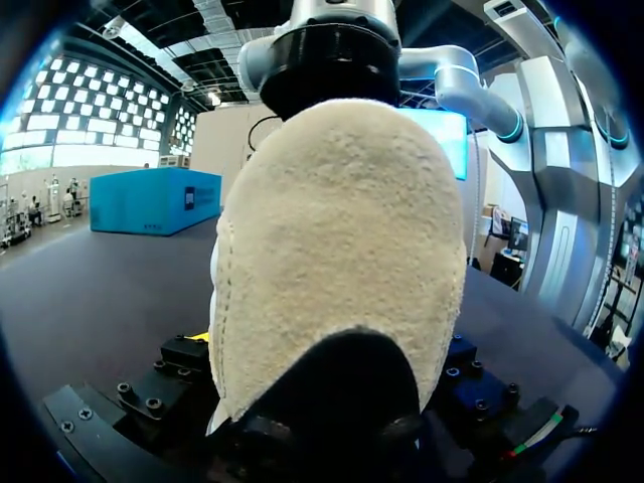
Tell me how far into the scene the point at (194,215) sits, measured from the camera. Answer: 18.8in
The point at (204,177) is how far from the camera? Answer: 20.0in
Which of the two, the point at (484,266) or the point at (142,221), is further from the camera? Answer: the point at (484,266)
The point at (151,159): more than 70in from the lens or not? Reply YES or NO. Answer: YES
